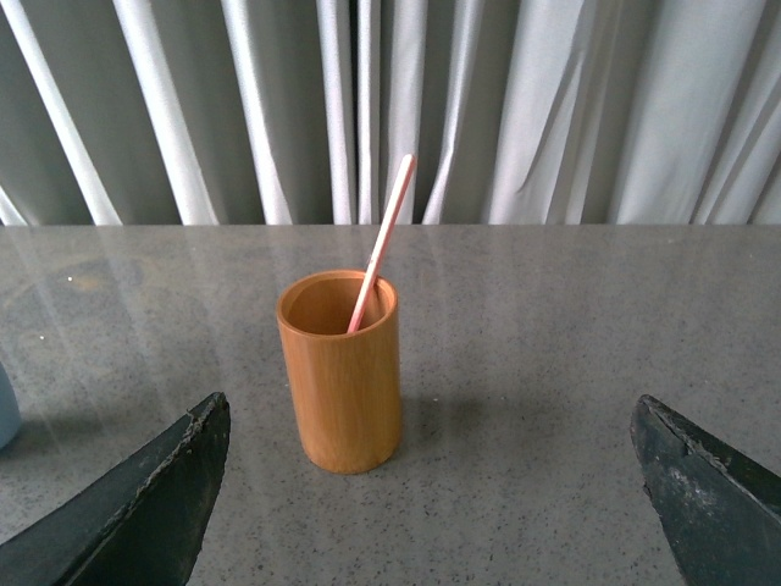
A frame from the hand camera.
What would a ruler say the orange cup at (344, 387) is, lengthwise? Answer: around 5.9 inches
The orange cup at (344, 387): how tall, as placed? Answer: around 5.1 inches
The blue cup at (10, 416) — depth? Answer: around 14.7 inches
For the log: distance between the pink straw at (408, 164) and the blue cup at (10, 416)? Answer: around 14.2 inches
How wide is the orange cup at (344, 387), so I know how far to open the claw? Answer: around 3.0 inches
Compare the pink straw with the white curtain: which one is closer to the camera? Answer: the pink straw
